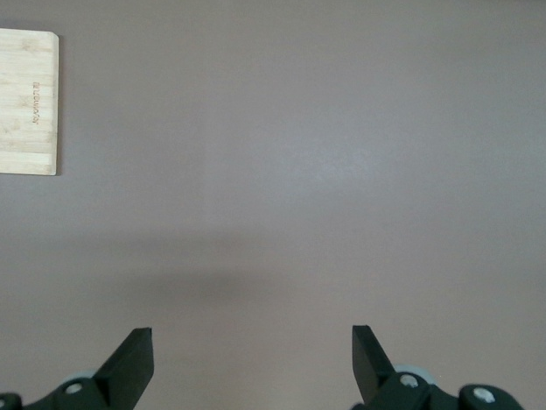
**How far does the camera sit from the spot at pixel column 524, row 246? Answer in centimetres. Just the number.**
60.0

**how far is the spot at pixel column 325, row 355 from the spot at pixel column 134, row 105 in real life
Answer in centimetres. Just the number.**
55.6

**How far back from the lens is the spot at pixel column 319, row 63? Answer in centimetres. Just the number.**
58.6

**Where along the depth axis is the spot at pixel column 507, row 173, counting from the camera? Answer in centimetres. Just the number.**
59.5

**How far into the scene is the spot at pixel column 65, row 43, counting from the camera? Answer in centimetres. Just the number.**
58.0

**What's the depth of the spot at pixel column 147, row 234 in this frame? Answer in centimetres. Just the number.**
59.5

**Find the distance between the spot at pixel column 134, row 105 and the camera. Answer in centimetres. Just the number.**
58.6

